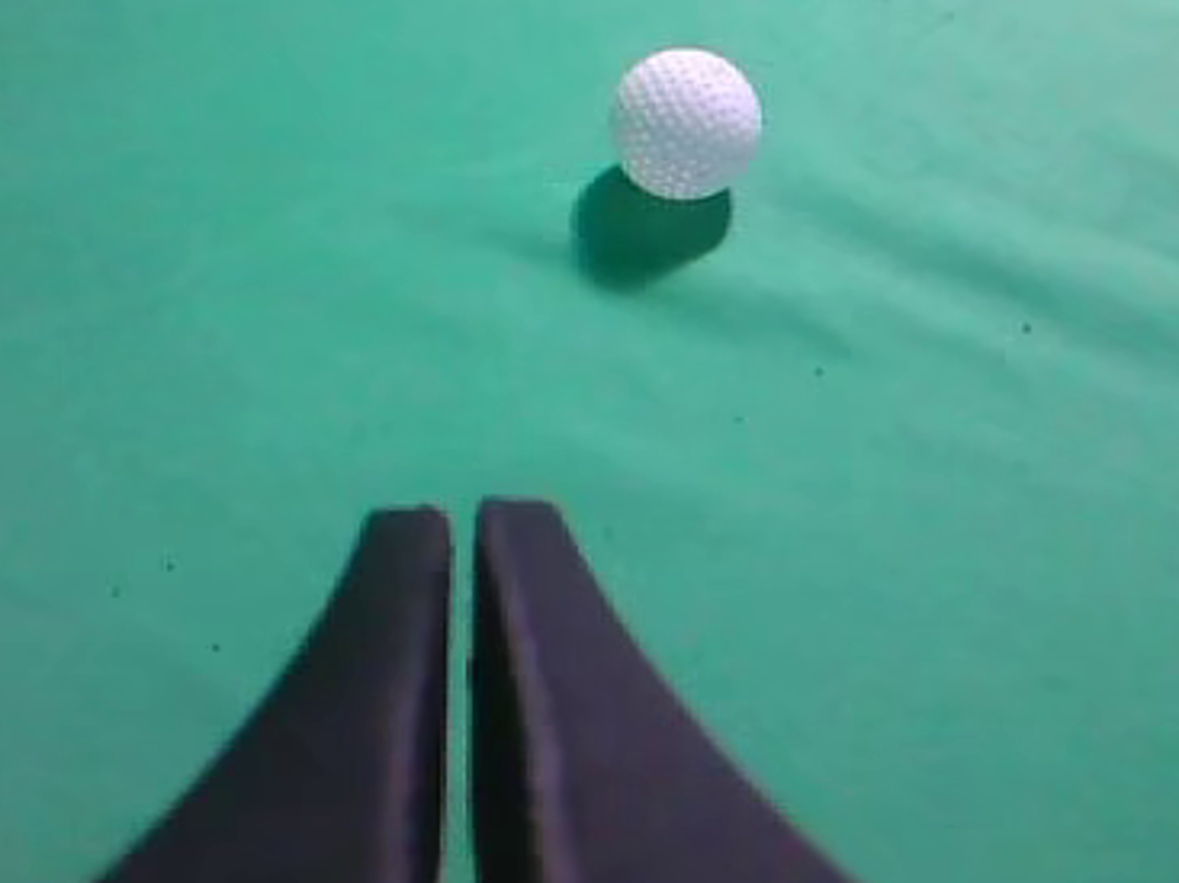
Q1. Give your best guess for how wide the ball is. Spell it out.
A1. four centimetres

